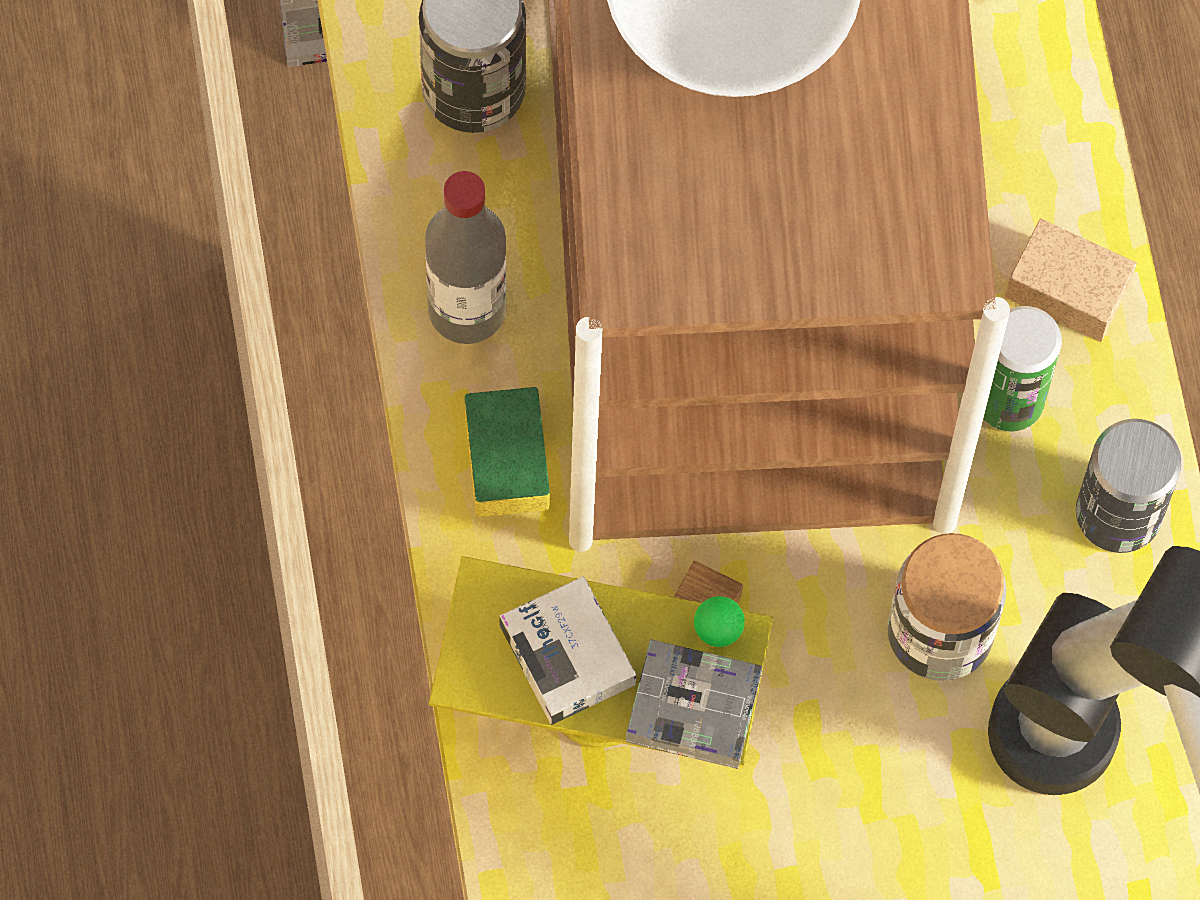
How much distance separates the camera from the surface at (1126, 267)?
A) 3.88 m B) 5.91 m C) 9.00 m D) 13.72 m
A
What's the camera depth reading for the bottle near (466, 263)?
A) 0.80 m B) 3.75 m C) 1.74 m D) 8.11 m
B
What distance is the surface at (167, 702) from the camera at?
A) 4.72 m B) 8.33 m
A
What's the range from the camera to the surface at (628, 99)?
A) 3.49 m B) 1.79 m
A
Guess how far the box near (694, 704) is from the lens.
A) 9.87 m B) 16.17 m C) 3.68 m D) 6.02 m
C
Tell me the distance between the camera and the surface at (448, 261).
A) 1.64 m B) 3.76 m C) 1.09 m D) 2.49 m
B
